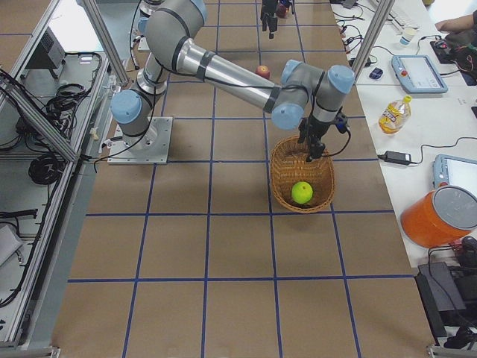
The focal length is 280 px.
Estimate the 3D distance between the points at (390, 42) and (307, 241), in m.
1.443
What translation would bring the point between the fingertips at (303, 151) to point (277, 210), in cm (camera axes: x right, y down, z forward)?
-8.6, 22.4, 6.4
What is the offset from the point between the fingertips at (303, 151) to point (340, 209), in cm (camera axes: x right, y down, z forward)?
16.1, 21.8, 6.6
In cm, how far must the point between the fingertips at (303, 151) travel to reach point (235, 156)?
31.6
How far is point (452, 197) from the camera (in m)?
0.952
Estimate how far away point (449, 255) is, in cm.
105.6
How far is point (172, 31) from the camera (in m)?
0.697
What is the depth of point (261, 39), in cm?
159.8
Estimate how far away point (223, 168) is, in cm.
116.6
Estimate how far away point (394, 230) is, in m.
1.027
